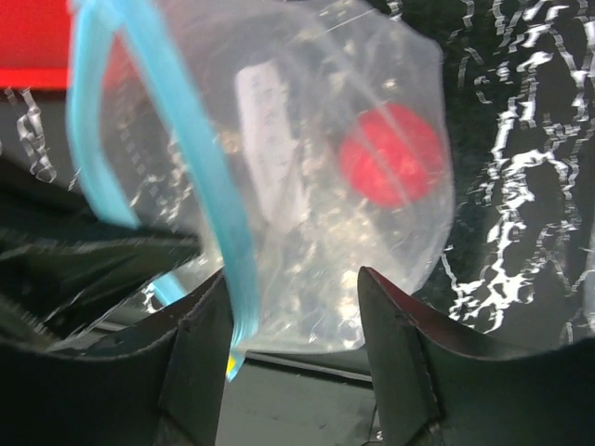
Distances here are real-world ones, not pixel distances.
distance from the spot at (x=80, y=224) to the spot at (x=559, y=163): 13.6 inches
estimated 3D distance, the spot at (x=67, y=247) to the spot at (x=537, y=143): 13.3 inches
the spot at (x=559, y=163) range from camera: 11.8 inches
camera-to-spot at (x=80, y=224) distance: 6.1 inches
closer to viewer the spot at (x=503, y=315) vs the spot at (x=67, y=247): the spot at (x=67, y=247)
